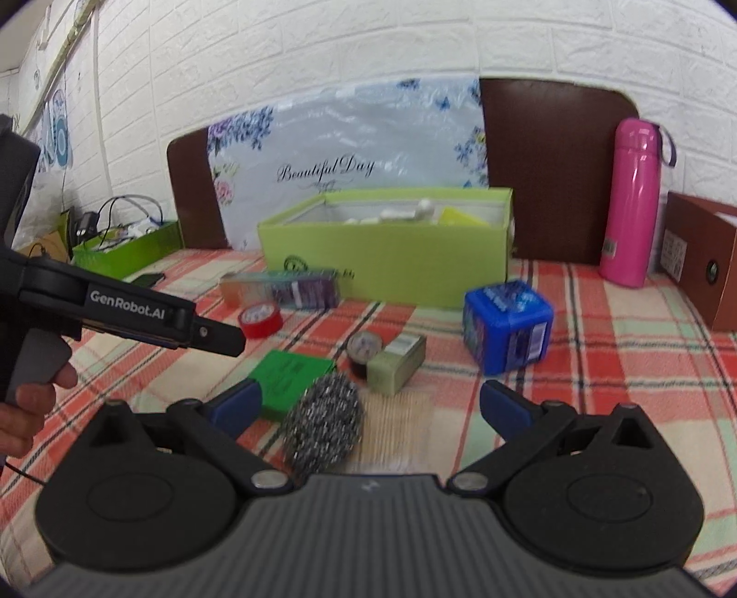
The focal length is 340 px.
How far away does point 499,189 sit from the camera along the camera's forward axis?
39.9cm

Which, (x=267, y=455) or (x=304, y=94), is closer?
(x=267, y=455)

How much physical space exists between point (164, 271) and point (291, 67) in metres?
0.435

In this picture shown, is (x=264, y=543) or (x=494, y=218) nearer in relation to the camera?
(x=264, y=543)

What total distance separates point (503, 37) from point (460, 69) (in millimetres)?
78

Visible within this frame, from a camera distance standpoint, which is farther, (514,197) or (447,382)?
(514,197)

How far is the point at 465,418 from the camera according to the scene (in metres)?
0.219

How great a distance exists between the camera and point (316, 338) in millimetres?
324

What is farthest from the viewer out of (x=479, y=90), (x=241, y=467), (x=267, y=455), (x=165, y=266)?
(x=165, y=266)

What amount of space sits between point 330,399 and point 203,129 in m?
0.598

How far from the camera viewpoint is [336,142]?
1.517ft

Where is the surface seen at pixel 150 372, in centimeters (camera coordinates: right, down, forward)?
(-22.8, 7.6, 29.7)

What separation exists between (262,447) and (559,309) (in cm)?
29.5

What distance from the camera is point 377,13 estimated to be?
363 mm

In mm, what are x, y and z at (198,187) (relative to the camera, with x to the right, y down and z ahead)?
(-350, -229, 610)

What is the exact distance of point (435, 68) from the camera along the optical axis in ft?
1.253

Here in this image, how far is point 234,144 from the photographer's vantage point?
526 millimetres

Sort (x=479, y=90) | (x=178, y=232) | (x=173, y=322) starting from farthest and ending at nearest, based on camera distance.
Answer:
(x=178, y=232) > (x=479, y=90) > (x=173, y=322)

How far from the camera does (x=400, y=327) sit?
325 mm

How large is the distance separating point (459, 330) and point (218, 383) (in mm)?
224

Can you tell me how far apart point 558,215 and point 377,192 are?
250 mm

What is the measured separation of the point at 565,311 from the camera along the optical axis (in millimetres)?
303

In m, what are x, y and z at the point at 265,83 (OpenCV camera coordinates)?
(-0.179, -0.368, 0.478)
